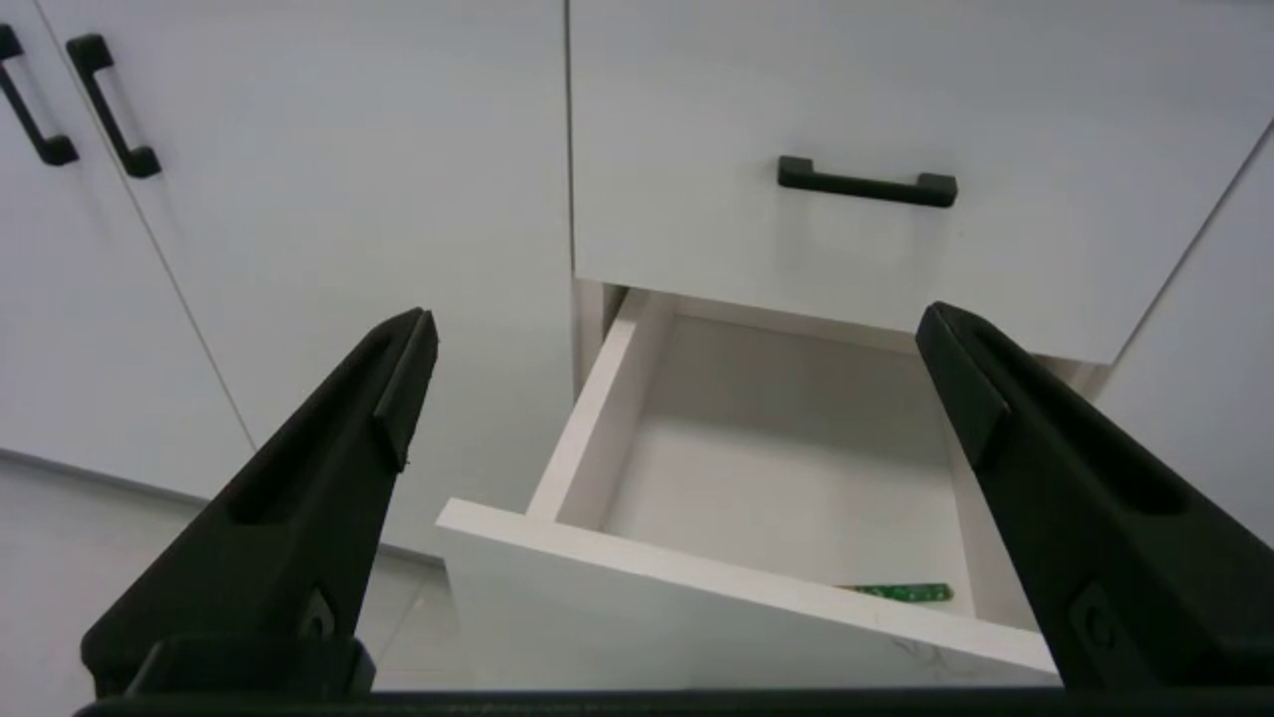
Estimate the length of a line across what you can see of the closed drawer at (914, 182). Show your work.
True size ≈ 37.0 cm
Edges: (576, 182), (1227, 182)
Size in pixels = 1227 - 576 = 651 px
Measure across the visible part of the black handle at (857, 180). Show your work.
True size ≈ 10.2 cm
Edges: (777, 170), (957, 193)
Size in pixels = √((957 - 777)² + (193 - 170)²) = 181 px
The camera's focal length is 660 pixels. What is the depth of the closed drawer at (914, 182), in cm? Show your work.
Distance from the camera = focal length · true size / size in pixels = 660 · 37.0 / 651 = 37.5 cm
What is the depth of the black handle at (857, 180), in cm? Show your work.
Distance from the camera = focal length · true size / size in pixels = 660 · 10.2 / 181 = 37.2 cm
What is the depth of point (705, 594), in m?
0.307
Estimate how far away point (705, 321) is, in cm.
69.9
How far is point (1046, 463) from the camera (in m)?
0.094
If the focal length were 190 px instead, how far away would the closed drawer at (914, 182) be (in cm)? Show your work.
Distance from the camera = focal length · true size / size in pixels = 190 · 37.0 / 651 = 10.8 cm
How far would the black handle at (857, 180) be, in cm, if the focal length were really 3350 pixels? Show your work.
Distance from the camera = focal length · true size / size in pixels = 3350 · 10.2 / 181 = 188.8 cm
